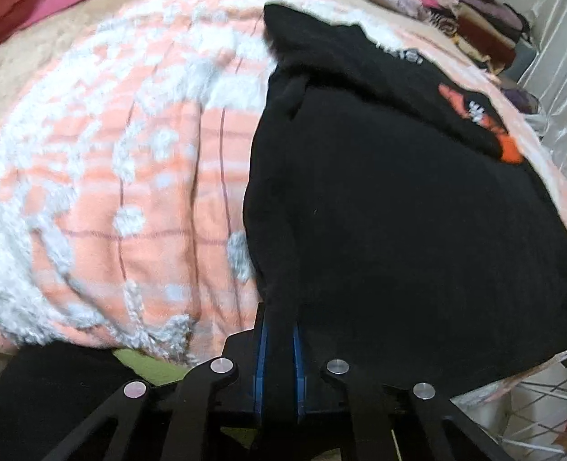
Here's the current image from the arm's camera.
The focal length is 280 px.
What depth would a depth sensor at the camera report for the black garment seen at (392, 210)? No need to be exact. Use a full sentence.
From where the picture was taken, the black garment seen at (392, 210) is about 16cm away.
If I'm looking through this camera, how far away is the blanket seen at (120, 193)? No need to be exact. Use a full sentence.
The estimated depth of the blanket seen at (120, 193) from the camera is 13cm.
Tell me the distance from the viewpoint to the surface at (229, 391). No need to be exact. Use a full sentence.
The distance between the lens and the surface at (229, 391) is 7cm.
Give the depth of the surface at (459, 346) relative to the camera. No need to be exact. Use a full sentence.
Seen from the camera, the surface at (459, 346) lies at a depth of 13cm.
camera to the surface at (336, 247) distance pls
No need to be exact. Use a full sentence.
The depth of the surface at (336, 247) is 14cm.
